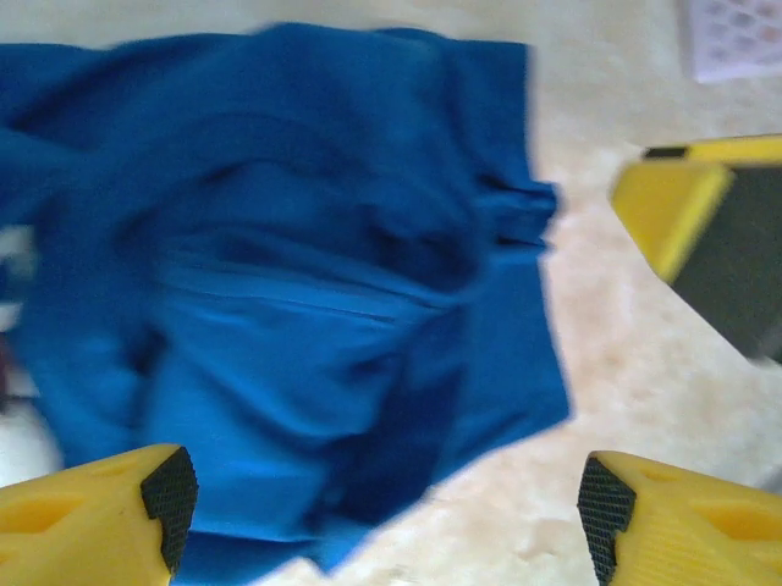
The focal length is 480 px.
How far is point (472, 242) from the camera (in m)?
0.22
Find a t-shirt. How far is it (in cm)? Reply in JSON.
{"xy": [280, 282], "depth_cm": 16.2}
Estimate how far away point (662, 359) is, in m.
0.36
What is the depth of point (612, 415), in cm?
33.8
